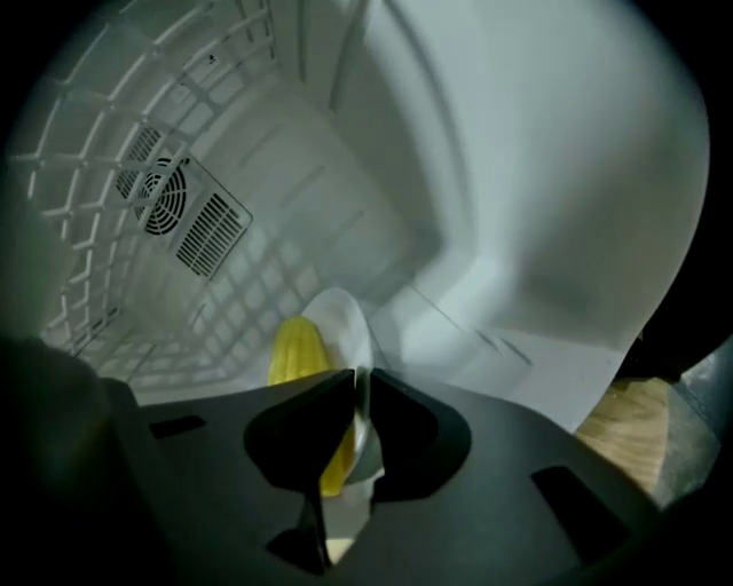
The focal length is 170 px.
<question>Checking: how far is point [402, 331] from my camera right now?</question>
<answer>148 millimeters</answer>
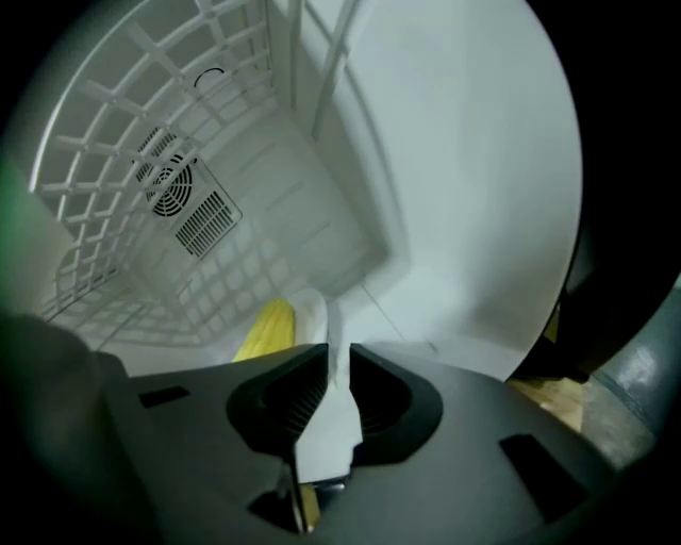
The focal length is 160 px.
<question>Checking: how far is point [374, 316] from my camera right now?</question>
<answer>127 millimeters</answer>
